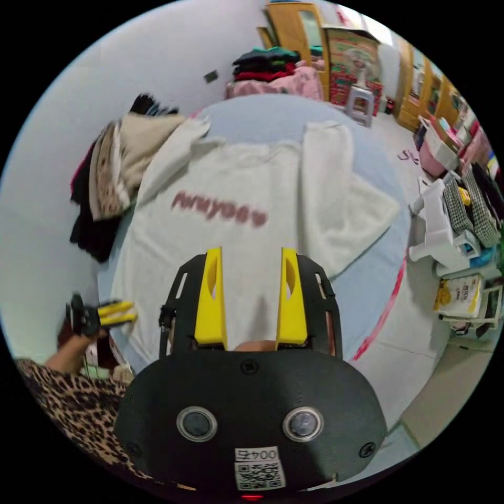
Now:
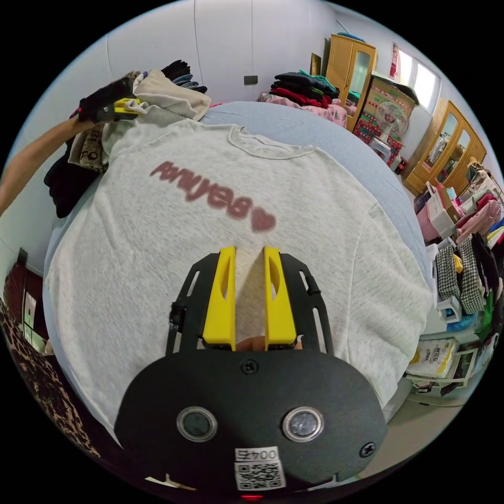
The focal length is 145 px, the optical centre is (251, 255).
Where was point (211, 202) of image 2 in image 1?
[223, 216]
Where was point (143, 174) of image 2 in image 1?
[166, 207]
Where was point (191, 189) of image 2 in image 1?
[207, 209]
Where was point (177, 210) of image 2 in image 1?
[205, 228]
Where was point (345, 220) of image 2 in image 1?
[316, 198]
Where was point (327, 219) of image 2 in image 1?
[303, 202]
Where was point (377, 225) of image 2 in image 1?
[345, 192]
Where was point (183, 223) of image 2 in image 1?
[212, 235]
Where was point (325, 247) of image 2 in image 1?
[303, 223]
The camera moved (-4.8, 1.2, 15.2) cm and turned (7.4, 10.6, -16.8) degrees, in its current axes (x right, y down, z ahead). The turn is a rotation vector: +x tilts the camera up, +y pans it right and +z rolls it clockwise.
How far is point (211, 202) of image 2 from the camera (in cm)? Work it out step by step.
Match in image 1: (223, 216)
Lens distortion: small
Corrected for the turn = (223, 216) rotated by (-7.4, -10.6, 16.8) degrees = (206, 224)
Parallax in y = 224 − 202 = 22 px
Pixels from centre = 224 − 255 = -31 px
Depth = (focal length × move down − pixels from centre × move ahead) / parallax = (145 × 1.2 − (-31) × 15.2) / 22 = (174 − (-471.2)) / 22 = 645.2 / 22 = 29.3 cm
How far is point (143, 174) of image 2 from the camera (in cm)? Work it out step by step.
Match in image 1: (166, 207)
Lens distortion: too large to triangulate
Estimated depth ≈ 35.2 cm
